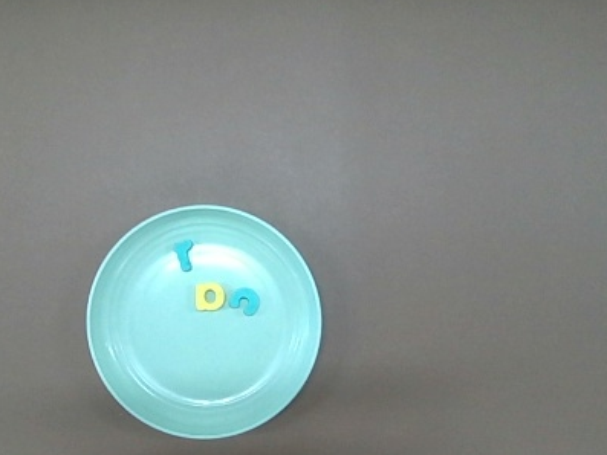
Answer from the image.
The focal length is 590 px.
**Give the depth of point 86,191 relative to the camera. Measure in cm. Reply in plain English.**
Point 86,191 is at a depth of 51.0 centimeters.

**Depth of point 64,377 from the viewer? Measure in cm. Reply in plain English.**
Point 64,377 has a depth from the camera of 49.6 centimeters.

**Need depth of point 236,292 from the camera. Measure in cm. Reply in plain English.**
From where the picture was taken, point 236,292 is about 50.7 centimeters away.

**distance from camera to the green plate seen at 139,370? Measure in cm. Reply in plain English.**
The green plate seen at 139,370 appears at a camera distance of 49.6 centimeters.

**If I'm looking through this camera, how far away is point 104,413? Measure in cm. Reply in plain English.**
The distance between the camera and point 104,413 comes out to 49.7 centimeters.

